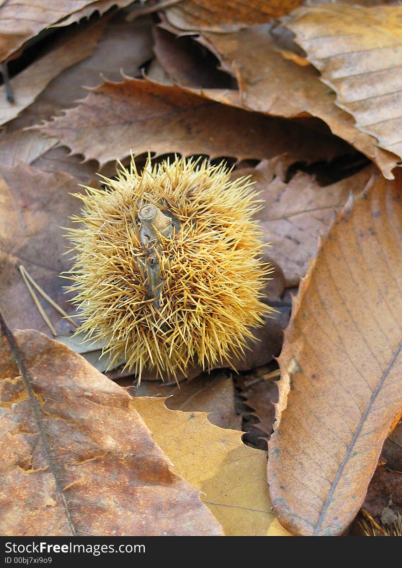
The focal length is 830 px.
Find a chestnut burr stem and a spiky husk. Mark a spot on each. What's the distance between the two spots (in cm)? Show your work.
Chestnut burr stem: at (154, 222), depth ≈ 22.6 cm
Spiky husk: at (185, 263), depth ≈ 22.3 cm
Offset across the image ≈ 1.4 cm
Depth offset = 22.6 − 22.3 = 0.3 cm
Straight-line distance = √(offset across the image² + depth offset²) = √(1.4² + 0.3²) = 1.4 cm
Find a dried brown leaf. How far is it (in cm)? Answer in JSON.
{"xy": [176, 125], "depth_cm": 28.1}
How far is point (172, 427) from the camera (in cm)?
22.1
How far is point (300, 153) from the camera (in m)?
0.284
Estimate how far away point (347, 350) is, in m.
0.227
